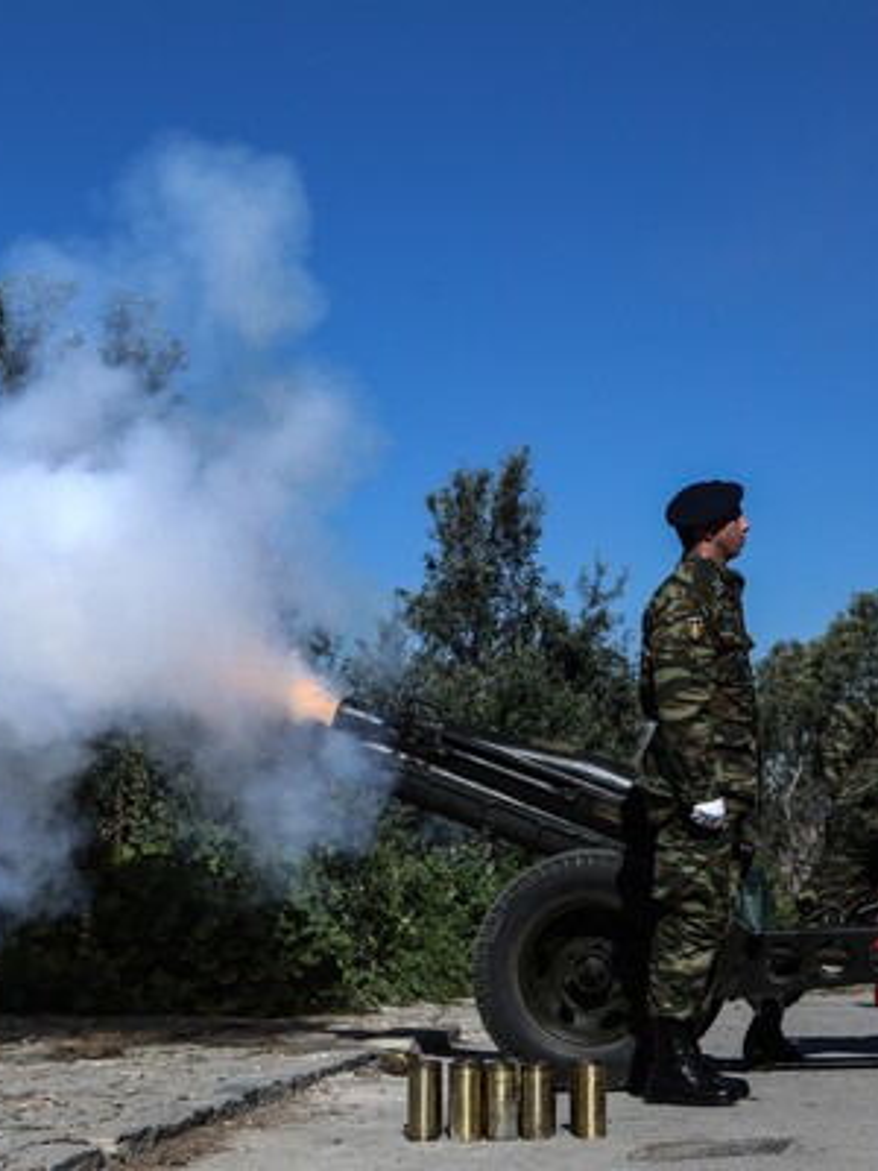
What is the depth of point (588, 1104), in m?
6.574
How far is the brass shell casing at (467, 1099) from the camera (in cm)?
657.8
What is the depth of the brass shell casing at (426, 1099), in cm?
657.0
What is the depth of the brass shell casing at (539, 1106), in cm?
660.5
